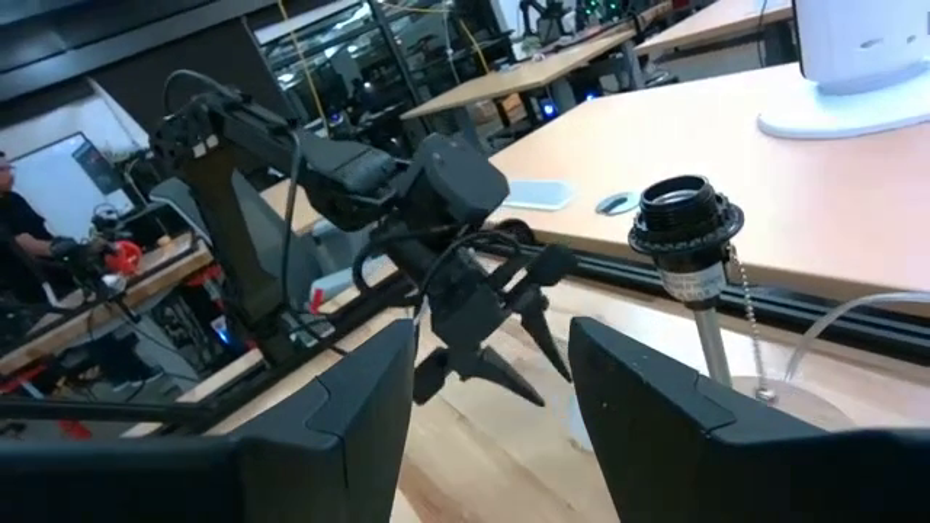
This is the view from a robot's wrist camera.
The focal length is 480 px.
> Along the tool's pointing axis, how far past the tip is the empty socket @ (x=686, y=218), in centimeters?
13.6
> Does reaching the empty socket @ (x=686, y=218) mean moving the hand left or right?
right
